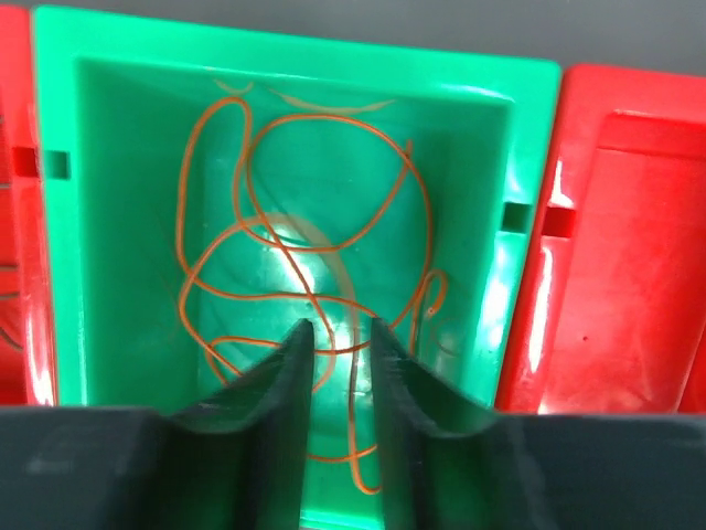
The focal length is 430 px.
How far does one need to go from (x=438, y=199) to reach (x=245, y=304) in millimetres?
95

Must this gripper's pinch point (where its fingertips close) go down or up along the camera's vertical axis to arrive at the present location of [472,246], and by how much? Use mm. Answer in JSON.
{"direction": "up", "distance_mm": 26}

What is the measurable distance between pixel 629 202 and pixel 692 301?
0.05 meters

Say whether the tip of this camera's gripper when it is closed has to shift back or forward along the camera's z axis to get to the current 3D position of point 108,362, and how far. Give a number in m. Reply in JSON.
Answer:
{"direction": "back", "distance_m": 0.022}

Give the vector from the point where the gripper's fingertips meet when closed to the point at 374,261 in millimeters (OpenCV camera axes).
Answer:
(13, -23, 37)

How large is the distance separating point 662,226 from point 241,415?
0.18 metres

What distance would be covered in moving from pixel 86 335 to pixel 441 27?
0.16 metres

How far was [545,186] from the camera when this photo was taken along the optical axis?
0.331 ft

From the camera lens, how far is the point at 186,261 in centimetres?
17.5

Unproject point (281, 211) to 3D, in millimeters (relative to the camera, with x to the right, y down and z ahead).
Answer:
(-30, -24, 183)

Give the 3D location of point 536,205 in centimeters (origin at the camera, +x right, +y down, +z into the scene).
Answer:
(4.4, -1.5, 10.2)

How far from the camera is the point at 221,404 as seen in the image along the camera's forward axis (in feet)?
0.25

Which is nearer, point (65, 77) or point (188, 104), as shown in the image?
point (65, 77)

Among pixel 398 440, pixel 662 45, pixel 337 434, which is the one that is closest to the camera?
pixel 398 440

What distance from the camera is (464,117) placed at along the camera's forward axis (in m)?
0.12

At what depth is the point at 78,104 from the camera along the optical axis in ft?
0.34

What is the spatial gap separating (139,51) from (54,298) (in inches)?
2.65

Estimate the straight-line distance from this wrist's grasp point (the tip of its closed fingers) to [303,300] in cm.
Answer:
4.6

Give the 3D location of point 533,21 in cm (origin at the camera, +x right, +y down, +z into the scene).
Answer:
(6.8, -9.4, 16.2)

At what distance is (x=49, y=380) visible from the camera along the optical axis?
120 millimetres

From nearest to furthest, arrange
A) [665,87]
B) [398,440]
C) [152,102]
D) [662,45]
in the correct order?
1. [398,440]
2. [665,87]
3. [152,102]
4. [662,45]

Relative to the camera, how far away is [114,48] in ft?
0.32

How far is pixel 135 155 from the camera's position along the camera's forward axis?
128mm

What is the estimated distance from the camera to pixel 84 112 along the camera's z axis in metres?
0.10

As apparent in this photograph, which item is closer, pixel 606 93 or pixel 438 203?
pixel 606 93

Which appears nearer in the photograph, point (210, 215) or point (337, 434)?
point (210, 215)

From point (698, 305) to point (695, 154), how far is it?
64 mm
